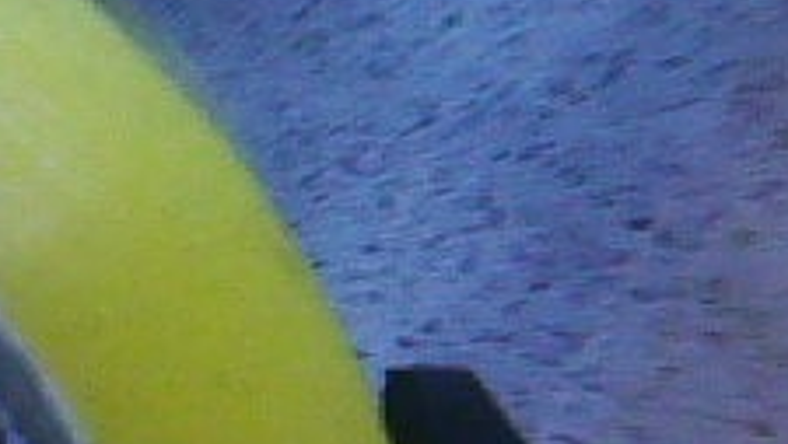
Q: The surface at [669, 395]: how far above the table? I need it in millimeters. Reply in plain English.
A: Its height is 0 millimeters.
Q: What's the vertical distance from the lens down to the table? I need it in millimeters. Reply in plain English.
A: The camera is at 247 millimeters.
